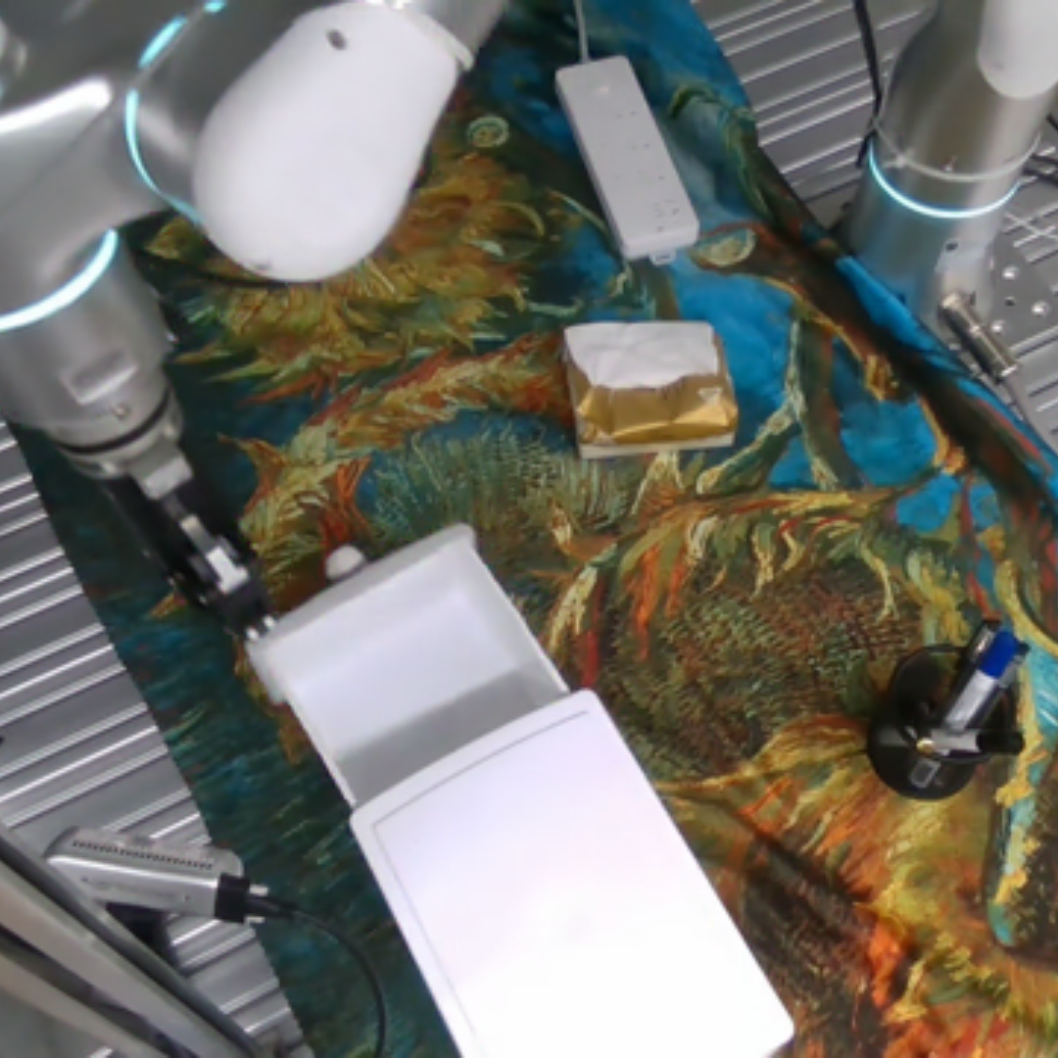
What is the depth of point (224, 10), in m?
0.578
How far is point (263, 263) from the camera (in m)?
0.575
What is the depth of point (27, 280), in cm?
62.3
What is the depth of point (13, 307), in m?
0.629
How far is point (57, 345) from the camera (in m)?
0.653
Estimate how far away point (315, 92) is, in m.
0.543
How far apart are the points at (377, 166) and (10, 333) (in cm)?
21.2
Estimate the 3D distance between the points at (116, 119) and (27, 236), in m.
0.072
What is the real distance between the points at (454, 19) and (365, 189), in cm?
7.9
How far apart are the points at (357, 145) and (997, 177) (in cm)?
64.4
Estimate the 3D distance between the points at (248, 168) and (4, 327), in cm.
18.6
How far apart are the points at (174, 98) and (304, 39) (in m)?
0.063
